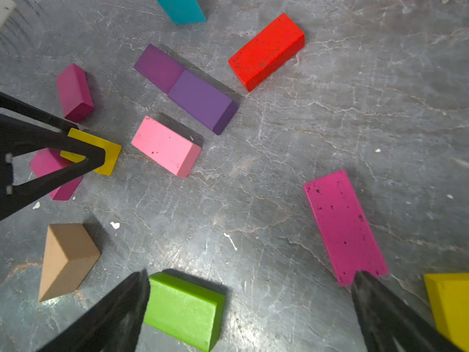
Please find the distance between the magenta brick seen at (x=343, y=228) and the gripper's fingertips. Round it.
About 7 centimeters
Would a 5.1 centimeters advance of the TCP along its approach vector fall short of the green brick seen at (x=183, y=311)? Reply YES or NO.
NO
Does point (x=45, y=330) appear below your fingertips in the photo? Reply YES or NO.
YES
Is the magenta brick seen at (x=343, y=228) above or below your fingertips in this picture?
Above
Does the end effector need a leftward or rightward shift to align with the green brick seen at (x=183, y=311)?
Left
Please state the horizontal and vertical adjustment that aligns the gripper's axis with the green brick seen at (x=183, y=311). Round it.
Left 5 centimeters, down 7 centimeters
